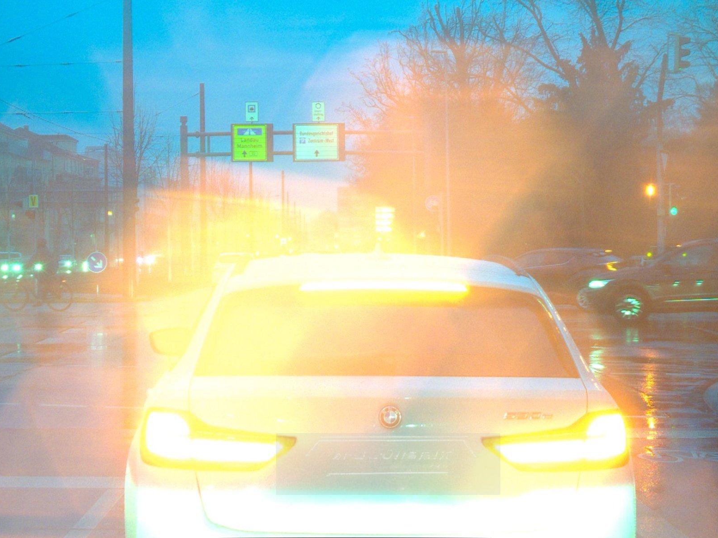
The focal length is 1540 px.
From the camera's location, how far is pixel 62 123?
48.6 meters

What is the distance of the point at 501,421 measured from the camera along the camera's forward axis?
490 cm

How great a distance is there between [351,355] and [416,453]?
373 mm

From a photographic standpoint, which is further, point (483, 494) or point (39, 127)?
point (39, 127)

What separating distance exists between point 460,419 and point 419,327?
1.04 ft

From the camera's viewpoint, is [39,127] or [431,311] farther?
[39,127]

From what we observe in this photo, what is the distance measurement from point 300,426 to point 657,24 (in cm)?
1273

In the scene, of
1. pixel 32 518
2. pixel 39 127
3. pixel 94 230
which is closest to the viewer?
pixel 32 518

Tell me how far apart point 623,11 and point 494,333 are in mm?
12335

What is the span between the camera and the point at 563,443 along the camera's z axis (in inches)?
193

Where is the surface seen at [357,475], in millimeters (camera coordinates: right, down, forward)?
(-4, 648, 4851)

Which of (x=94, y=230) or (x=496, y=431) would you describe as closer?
(x=496, y=431)

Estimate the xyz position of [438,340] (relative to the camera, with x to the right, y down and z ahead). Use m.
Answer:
(0.25, 0.23, 4.94)

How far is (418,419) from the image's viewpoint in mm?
4868

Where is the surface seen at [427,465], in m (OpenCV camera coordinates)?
(0.21, 0.61, 4.81)

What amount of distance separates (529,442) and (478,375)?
0.27 metres

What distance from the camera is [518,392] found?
4946mm

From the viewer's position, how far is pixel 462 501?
486 centimetres

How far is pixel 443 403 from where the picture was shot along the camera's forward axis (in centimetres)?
490

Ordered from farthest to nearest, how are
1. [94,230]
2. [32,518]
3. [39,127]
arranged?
[39,127] > [94,230] > [32,518]

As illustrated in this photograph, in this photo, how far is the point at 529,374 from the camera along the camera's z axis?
4.90m

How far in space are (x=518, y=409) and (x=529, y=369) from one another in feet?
0.45

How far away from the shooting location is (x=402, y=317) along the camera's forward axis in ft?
16.3
